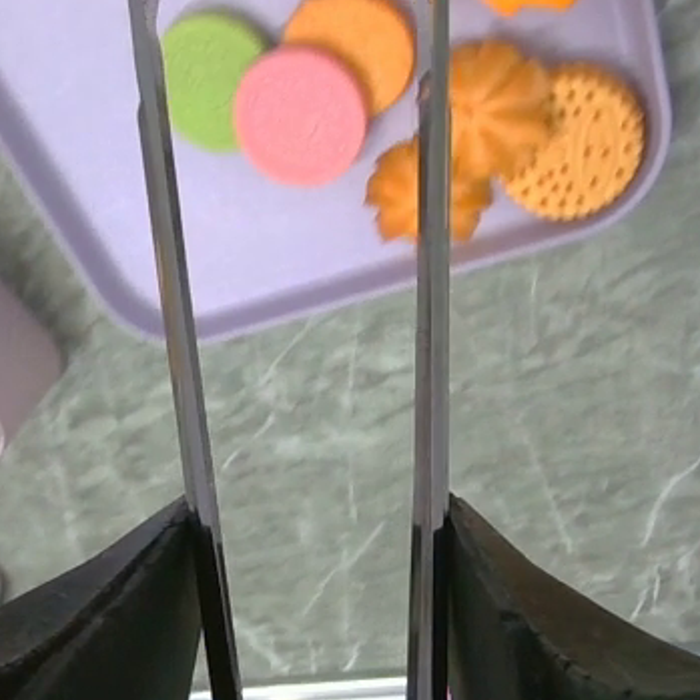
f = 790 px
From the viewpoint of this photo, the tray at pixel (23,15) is 26.4 centimeters away.
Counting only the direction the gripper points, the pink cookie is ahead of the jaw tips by 15.8 centimeters.
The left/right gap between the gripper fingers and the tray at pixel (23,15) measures 10.6 centimeters to the left.
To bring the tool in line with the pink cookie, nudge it left.
